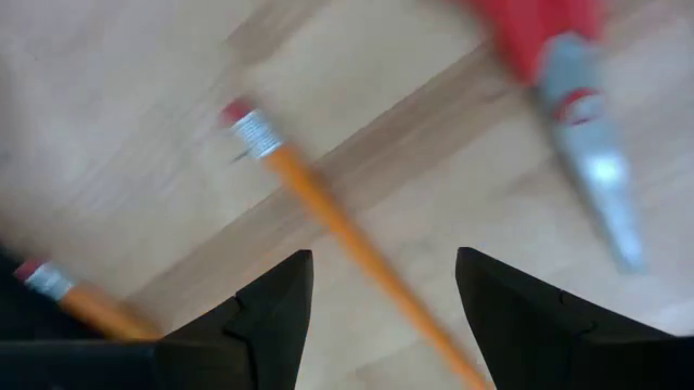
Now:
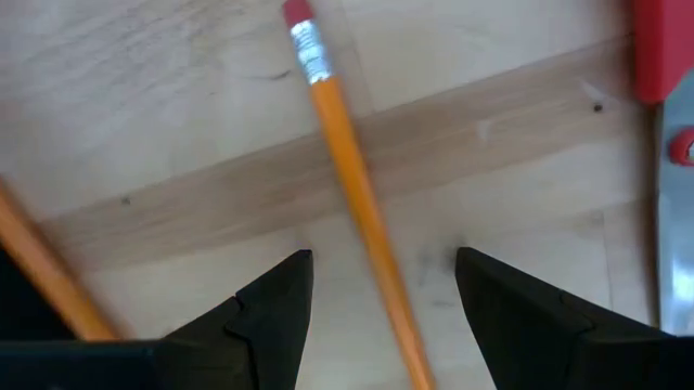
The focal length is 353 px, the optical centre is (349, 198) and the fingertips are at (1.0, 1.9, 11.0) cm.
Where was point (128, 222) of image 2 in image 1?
[177, 286]
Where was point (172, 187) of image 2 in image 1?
[199, 253]
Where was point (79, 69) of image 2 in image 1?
[105, 195]
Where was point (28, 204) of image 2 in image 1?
[108, 291]
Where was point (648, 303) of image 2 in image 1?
[594, 232]
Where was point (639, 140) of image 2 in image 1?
[533, 112]
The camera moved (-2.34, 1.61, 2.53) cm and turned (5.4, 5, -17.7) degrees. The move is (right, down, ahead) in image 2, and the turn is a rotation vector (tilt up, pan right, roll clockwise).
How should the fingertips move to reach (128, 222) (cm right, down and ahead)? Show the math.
Match in image 1: (177, 286)
Lens distortion: small
Corrected for the turn = (177, 286) rotated by (-5.4, -5, 17.7) degrees = (107, 261)
Parallax in y = 261 - 222 = 39 px
Pixels from centre = 261 - 198 = 63 px
Depth = (focal length * move down - pixels from centre * move ahead) / parallax = (353 * 1.61 - 63 * 2.53) / 39 = (568.33 - 159.39) / 39 = 408.94 / 39 = 10.5 cm
Right of the camera = (x - centre x) * depth / focal length = (128 - 349) * 10.5 / 353 = -6.6 cm
Down from the camera = (y - centre y) * depth / focal length = (222 - 198) * 10.5 / 353 = 0.7 cm
Offset = (right, down, depth) - fingertips = (-6.6, 0.7, 10.5) - (1.0, 1.9, 11.0) = (-7.6, -1.2, -0.5) cm
Is that point where the fingertips would close? no
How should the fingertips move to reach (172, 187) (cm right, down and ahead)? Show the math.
Match in image 1: (199, 253)
Lens distortion: small
Corrected for the turn = (199, 253) rotated by (-5.4, -5, 17.7) degrees = (144, 234)
Parallax in y = 234 - 187 = 47 px
Pixels from centre = 234 - 198 = 36 px
Depth = (focal length * move down - pixels from centre * move ahead) / parallax = (353 * 1.61 - 36 * 2.53) / 47 = (568.33 - 91.08) / 47 = 477.25 / 47 = 10.2 cm
Right of the camera = (x - centre x) * depth / focal length = (172 - 349) * 10.2 / 353 = -5.1 cm
Down from the camera = (y - centre y) * depth / focal length = (187 - 198) * 10.2 / 353 = -0.3 cm
Offset = (right, down, depth) - fingertips = (-5.1, -0.3, 10.2) - (1.0, 1.9, 11.0) = (-6.1, -2.2, -0.8) cm
Is that point where the fingertips would close? no
